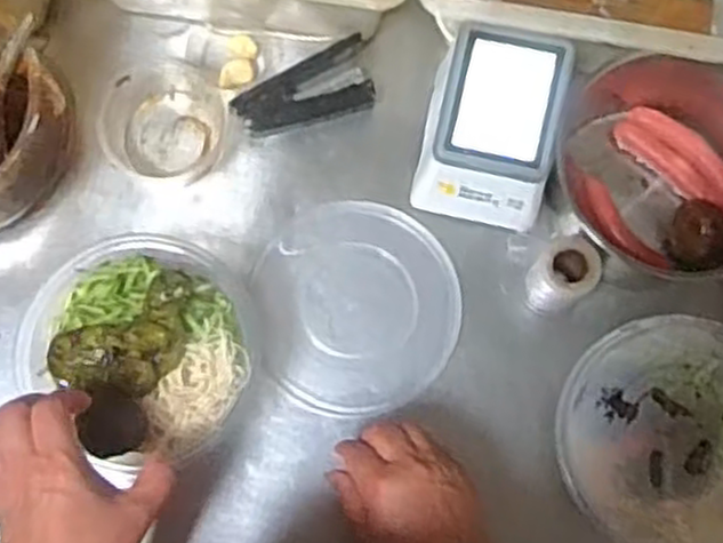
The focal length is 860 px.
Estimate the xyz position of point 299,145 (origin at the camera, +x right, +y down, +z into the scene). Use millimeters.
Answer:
(-51, -103, 706)

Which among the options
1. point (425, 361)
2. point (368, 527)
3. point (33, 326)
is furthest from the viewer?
point (425, 361)

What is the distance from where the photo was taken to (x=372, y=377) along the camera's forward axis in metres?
0.681

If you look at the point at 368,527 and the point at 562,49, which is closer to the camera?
the point at 368,527

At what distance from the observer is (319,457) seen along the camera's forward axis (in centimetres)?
66.9

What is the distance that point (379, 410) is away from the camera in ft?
2.216

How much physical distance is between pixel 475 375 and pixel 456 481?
147 mm

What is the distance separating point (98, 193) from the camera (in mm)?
710

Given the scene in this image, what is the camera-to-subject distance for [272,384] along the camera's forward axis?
671mm

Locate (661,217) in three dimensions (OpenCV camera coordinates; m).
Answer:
(0.248, -0.044, 0.715)

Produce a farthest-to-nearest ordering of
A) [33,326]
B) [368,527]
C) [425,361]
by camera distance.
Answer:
[425,361]
[33,326]
[368,527]

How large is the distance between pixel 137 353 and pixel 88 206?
17.8cm

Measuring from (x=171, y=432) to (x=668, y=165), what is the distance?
447 mm

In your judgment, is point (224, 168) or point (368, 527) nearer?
point (368, 527)

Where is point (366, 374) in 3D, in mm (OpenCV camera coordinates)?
(4, 81, 681)

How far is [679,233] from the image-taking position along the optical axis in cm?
68.1

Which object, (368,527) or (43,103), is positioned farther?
(43,103)

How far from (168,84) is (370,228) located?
0.210 metres

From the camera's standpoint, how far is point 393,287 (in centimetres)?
69.6

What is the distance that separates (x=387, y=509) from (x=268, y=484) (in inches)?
5.91

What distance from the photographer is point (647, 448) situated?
590 millimetres

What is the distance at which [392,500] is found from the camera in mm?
535

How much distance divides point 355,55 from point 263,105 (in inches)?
3.38
